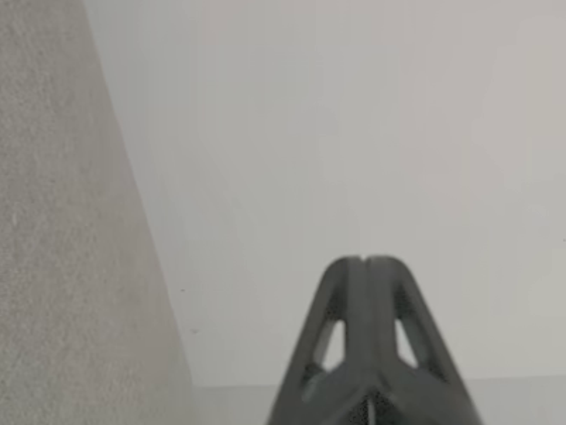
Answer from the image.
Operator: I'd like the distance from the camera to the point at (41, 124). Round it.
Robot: approx. 0.33m
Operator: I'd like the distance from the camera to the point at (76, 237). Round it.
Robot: approx. 0.37m
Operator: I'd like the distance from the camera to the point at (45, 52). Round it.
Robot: approx. 0.34m
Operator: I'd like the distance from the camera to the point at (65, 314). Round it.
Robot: approx. 0.35m
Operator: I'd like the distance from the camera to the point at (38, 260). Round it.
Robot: approx. 0.32m
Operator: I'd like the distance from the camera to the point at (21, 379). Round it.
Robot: approx. 0.30m
